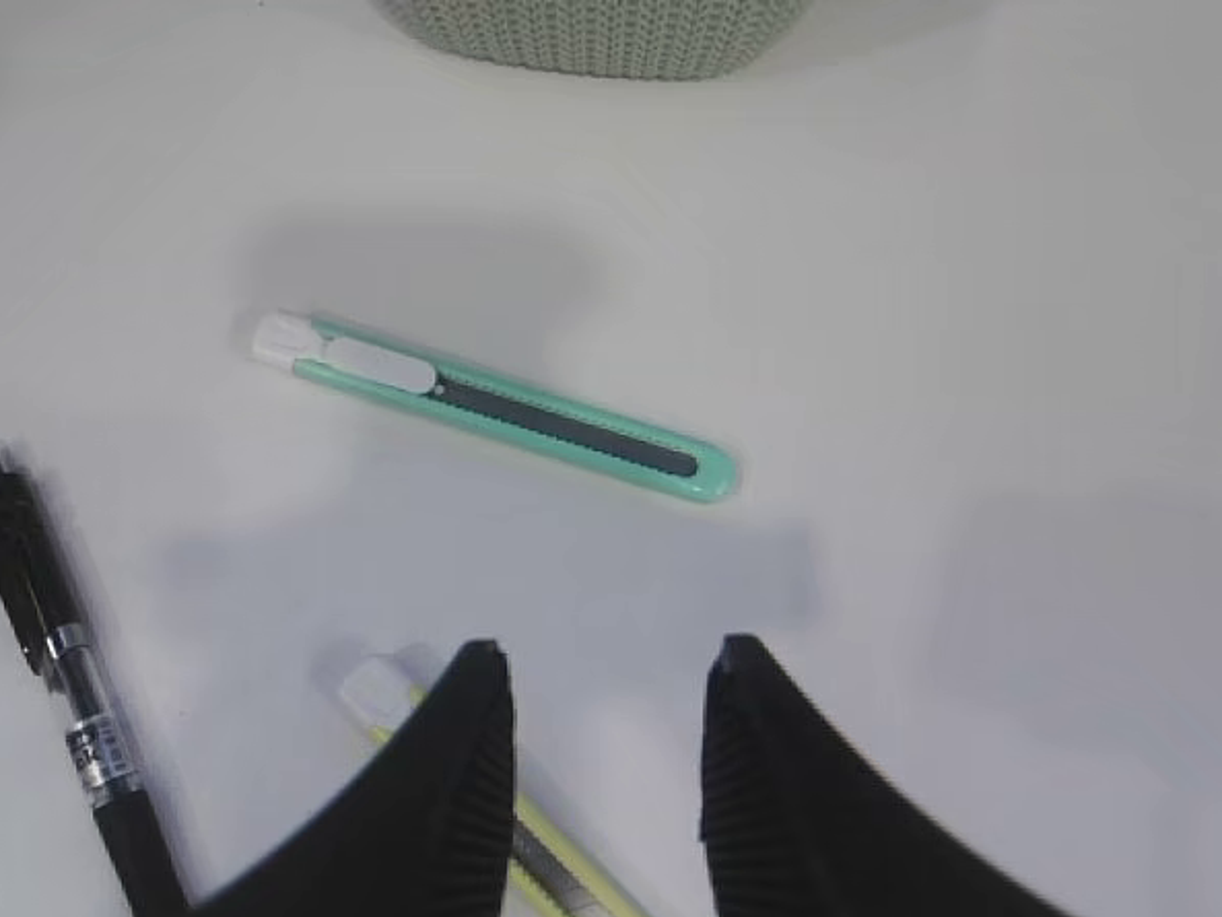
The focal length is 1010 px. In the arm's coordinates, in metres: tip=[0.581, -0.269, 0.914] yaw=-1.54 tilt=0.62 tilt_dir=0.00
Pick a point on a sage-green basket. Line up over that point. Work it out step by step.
Sage-green basket: at (629, 40)
Spot straight below the gripper: (581, 659)
Error right in the picture ~ 0.012 m
Error up in the picture ~ 0.163 m
Picture right, in the arm's axes = (cos(yaw), sin(yaw)) = (cos(-1.54), sin(-1.54)) = (0.031, -1.000)
Picture up, in the arm's axes = (-sin(yaw), cos(yaw)) = (1.000, 0.031)
Move = error right * picture right + error up * picture up = 0.012 * (0.031, -1.000) + 0.163 * (1.000, 0.031) = (0.163, -0.007) m
Goal = tip + move = (0.581, -0.269) + (0.163, -0.007) = (0.744, -0.276) m
Distance to move = sqrt(0.163**2 + (-0.007)**2) = 0.163 m
Lined up already (within 0.02 m)? 0.163 >= 0.02, so no
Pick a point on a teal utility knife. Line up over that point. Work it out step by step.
Teal utility knife: at (349, 359)
Spot straight below the gripper: (581, 659)
Error right in the picture ~ -0.060 m
Error up in the picture ~ 0.076 m
Picture right, in the arm's axes = (cos(yaw), sin(yaw)) = (cos(-1.54), sin(-1.54)) = (0.031, -1.000)
Picture up, in the arm's axes = (-sin(yaw), cos(yaw)) = (1.000, 0.031)
Move = error right * picture right + error up * picture up = -0.060 * (0.031, -1.000) + 0.076 * (1.000, 0.031) = (0.074, 0.062) m
Goal = tip + move = (0.581, -0.269) + (0.074, 0.062) = (0.655, -0.207) m
Distance to move = sqrt(0.074**2 + 0.062**2) = 0.097 m
Lined up already (within 0.02 m)? 0.097 >= 0.02, so no
